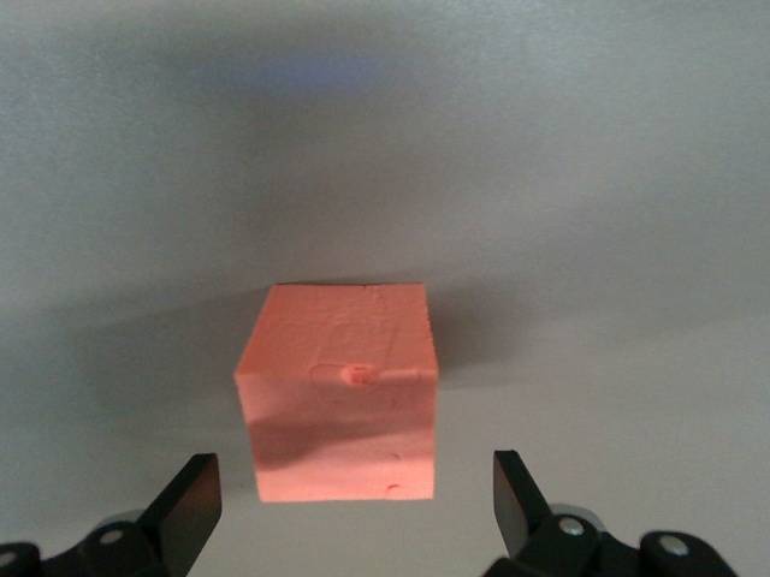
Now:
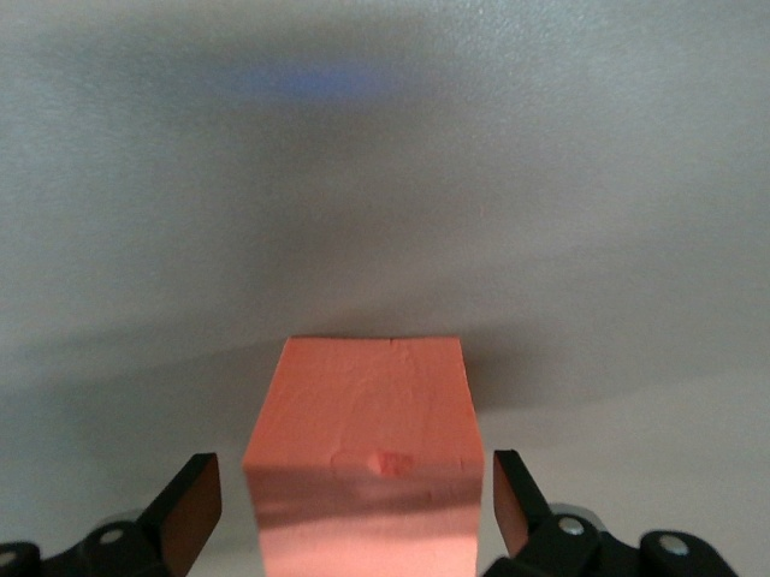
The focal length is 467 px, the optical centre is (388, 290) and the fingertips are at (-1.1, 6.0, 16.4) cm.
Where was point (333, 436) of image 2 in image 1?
[311, 355]
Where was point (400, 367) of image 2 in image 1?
[370, 305]
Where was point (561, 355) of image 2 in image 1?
[531, 311]
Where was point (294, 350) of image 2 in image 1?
[278, 293]
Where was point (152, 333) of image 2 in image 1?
[152, 283]
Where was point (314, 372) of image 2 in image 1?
[296, 309]
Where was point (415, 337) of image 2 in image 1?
[385, 283]
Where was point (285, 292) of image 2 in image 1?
[272, 246]
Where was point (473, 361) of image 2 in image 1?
[445, 315]
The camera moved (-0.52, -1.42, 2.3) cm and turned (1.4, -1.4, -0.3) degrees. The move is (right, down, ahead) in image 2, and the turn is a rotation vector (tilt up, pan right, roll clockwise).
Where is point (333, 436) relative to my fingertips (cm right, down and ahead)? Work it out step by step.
In image 1: (311, 355)
Lens distortion: small
Without the rotation = (311, 355) rotated by (-1.4, 1.4, 0.3) degrees = (322, 366)
Disparity in y = 366 - 436 = -70 px
Pixels from centre = 366 - 290 = 76 px
Depth = (focal length × move down - pixels from centre × move ahead) / disparity = (467 × (-1.42) - 76 × 2.3) / (-70) = (-663.14 - 174.8) / (-70) = -837.94 / (-70) = 12.0 cm
Right of the camera = (x - centre x) × depth / focal length = (333 - 388) × 12.0 / 467 = -1.4 cm
Down from the camera = (y - centre y) × depth / focal length = (436 - 290) × 12.0 / 467 = 3.8 cm
Offset = (right, down, depth) - fingertips = (-1.4, 3.8, 12.0) - (-1.1, 6.0, 16.4) = (-0.3, -2.2, -4.4) cm
Is that point where the fingertips would close? no
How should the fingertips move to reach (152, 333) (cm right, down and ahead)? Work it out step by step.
In image 1: (152, 283)
Lens distortion: small
Without the rotation = (152, 283) rotated by (-1.4, 1.4, 0.3) degrees = (166, 293)
Disparity in y = 293 - 333 = -40 px
Pixels from centre = 293 - 290 = 3 px
Depth = (focal length × move down - pixels from centre × move ahead) / disparity = (467 × (-1.42) - 3 × 2.3) / (-40) = (-663.14 - 6.9) / (-40) = -670.04 / (-40) = 16.8 cm
Right of the camera = (x - centre x) × depth / focal length = (152 - 388) × 16.8 / 467 = -8.5 cm
Down from the camera = (y - centre y) × depth / focal length = (333 - 290) × 16.8 / 467 = 1.5 cm
Offset = (right, down, depth) - fingertips = (-8.5, 1.5, 16.8) - (-1.1, 6.0, 16.4) = (-7.4, -4.5, 0.4) cm
Is that point where the fingertips would close? no
